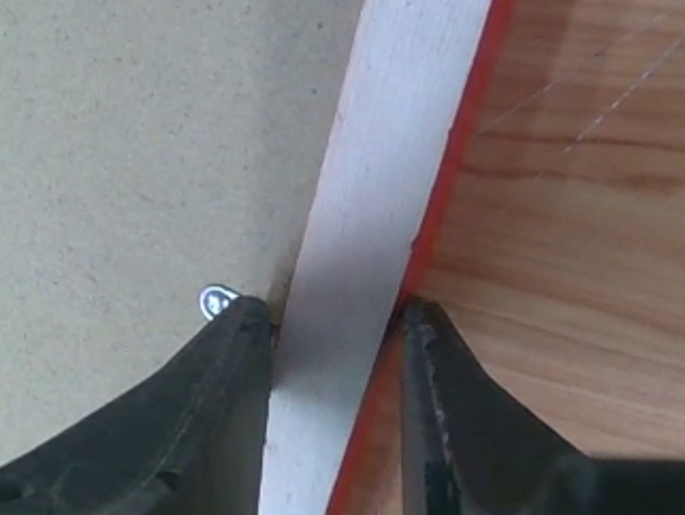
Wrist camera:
The spot at (370,469) is how far from the spot at (252,413) in millimetres?
Answer:
The distance is about 55 millimetres.
depth from camera for the spot at (109,52)
[millimetres]
Answer:
The depth is 153 millimetres.
what is distance of the spot at (314,285) to the camera
[millimetres]
Answer:
Roughly 149 millimetres from the viewpoint.
60 millimetres: is the spot at (555,285) farther than that from the camera? Answer yes or no.
Answer:
yes
Is the spot at (212,54) more remote from the camera than the spot at (370,469)? Answer yes or no.
Answer:
no
Between the spot at (252,413) and the spot at (291,437), which is at greater depth?
Answer:
The spot at (291,437).
